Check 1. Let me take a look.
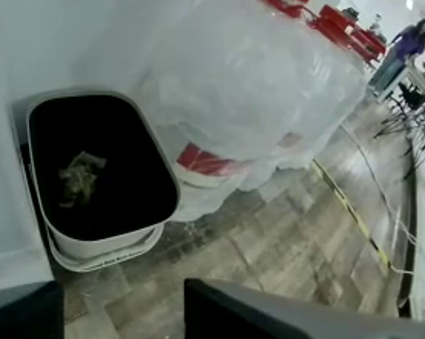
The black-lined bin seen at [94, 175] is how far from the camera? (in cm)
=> about 33.2 centimetres
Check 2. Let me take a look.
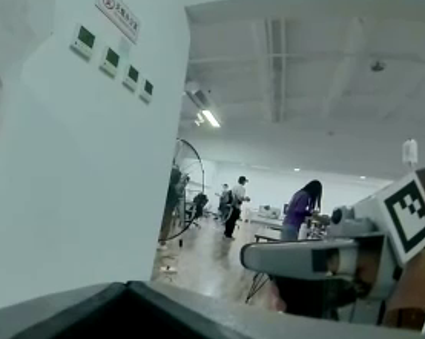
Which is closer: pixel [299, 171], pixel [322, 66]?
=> pixel [322, 66]
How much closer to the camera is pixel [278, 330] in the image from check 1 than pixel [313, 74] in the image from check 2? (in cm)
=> 452.3 centimetres
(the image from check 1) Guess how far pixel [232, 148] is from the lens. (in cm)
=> about 35.9 centimetres
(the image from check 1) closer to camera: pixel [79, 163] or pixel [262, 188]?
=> pixel [79, 163]
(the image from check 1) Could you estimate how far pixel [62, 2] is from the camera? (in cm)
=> about 21.3 centimetres
